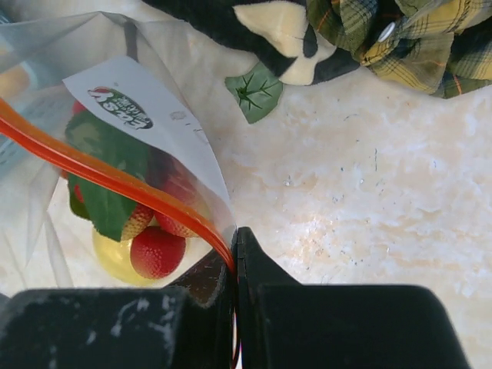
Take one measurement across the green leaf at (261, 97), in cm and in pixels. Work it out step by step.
True size ≈ 4.8 cm
Endpoints: (246, 73), (270, 111)
Size in the image = √((270 − 246)² + (111 − 73)²) = 45 px
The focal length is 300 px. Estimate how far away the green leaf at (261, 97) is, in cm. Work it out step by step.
Distance from the camera = focal length × true size / size in the image = 300 × 4.8 / 45 = 32.0 cm
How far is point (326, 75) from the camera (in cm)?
31.0
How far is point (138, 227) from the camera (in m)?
0.185
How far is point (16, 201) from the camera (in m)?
0.339
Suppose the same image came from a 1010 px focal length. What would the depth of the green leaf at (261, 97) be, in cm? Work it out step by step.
Distance from the camera = focal length × true size / size in the image = 1010 × 4.8 / 45 = 107.7 cm
